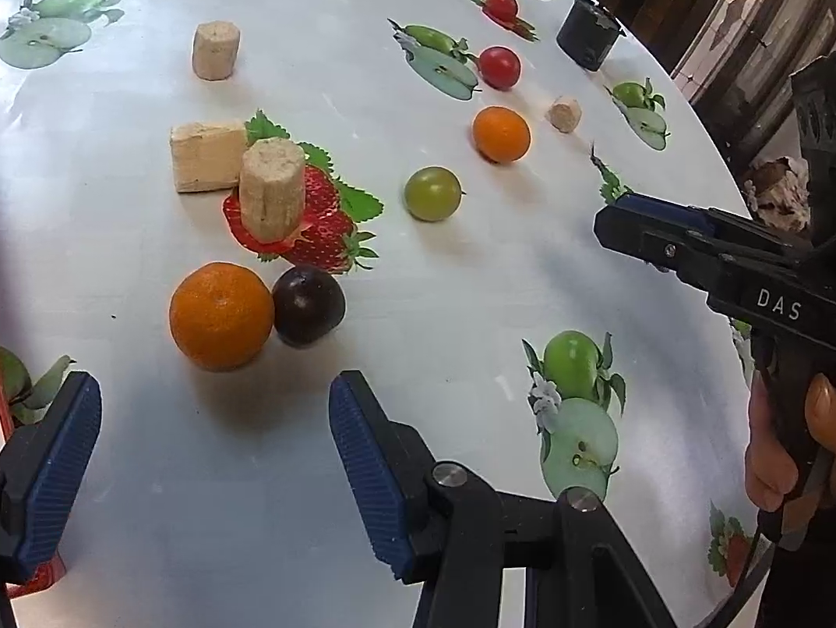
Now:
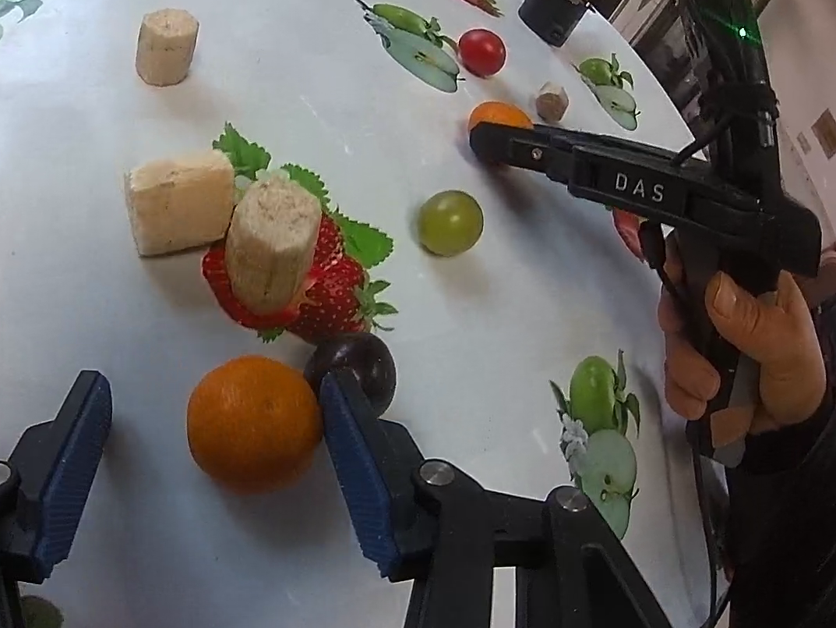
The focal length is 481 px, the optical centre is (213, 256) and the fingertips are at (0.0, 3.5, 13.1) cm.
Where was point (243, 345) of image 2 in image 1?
[238, 259]
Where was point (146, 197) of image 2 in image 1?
[180, 146]
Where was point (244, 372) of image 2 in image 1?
[214, 272]
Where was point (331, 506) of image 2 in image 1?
[287, 397]
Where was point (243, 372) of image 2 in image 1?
[214, 272]
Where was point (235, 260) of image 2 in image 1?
[242, 196]
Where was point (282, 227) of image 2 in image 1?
[273, 168]
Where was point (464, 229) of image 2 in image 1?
[443, 197]
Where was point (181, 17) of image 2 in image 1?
[227, 27]
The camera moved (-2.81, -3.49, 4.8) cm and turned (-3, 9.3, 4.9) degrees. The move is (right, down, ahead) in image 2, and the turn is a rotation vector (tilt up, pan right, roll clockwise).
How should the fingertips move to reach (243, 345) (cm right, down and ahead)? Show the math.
In image 1: (238, 259)
Lens distortion: small
Without the rotation = (238, 259) rotated by (3, -9.3, -4.9) degrees = (159, 235)
Disparity in y = 235 - 345 = -110 px
Pixels from centre = 235 - 256 = -21 px
Depth = (focal length * move down - pixels from centre * move ahead) / disparity = (481 * (-3.49) - (-21) * 4.8) / (-110) = (-1678.69 - (-100.8)) / (-110) = -1577.89 / (-110) = 14.3 cm
Right of the camera = (x - centre x) * depth / focal length = (243 - 213) * 14.3 / 481 = 0.9 cm
Down from the camera = (y - centre y) * depth / focal length = (345 - 256) * 14.3 / 481 = 2.6 cm
Offset = (right, down, depth) - fingertips = (0.9, 2.6, 14.3) - (0.0, 3.5, 13.1) = (0.9, -0.9, 1.2) cm
Between the fingers? maybe
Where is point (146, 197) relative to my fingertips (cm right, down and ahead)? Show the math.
In image 1: (180, 146)
Lens distortion: small
Without the rotation = (180, 146) rotated by (3, -9.3, -4.9) degrees = (88, 123)
Disparity in y = 123 - 197 = -74 px
Pixels from centre = 123 - 256 = -133 px
Depth = (focal length * move down - pixels from centre * move ahead) / disparity = (481 * (-3.49) - (-133) * 4.8) / (-74) = (-1678.69 - (-638.4)) / (-74) = -1040.29 / (-74) = 14.1 cm
Right of the camera = (x - centre x) * depth / focal length = (146 - 213) * 14.1 / 481 = -2.0 cm
Down from the camera = (y - centre y) * depth / focal length = (197 - 256) * 14.1 / 481 = -1.7 cm
Offset = (right, down, depth) - fingertips = (-2.0, -1.7, 14.1) - (0.0, 3.5, 13.1) = (-2.0, -5.2, 1.0) cm
Between the fingers? no
